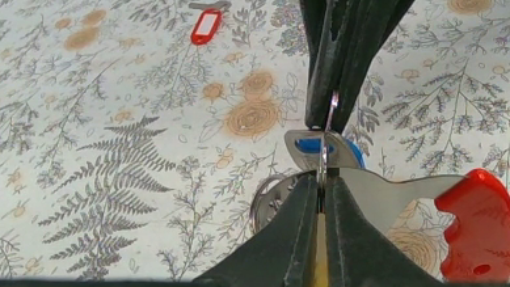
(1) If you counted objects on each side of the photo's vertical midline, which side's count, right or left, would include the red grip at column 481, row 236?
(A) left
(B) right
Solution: B
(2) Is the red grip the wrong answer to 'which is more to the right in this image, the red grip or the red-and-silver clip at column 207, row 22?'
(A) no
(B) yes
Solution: A
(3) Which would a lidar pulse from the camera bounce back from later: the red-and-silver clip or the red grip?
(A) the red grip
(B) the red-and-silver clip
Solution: B
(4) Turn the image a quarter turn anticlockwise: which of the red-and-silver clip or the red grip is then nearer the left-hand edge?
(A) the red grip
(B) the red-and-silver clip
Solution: B
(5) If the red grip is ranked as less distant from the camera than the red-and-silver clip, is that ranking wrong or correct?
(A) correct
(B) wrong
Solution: A
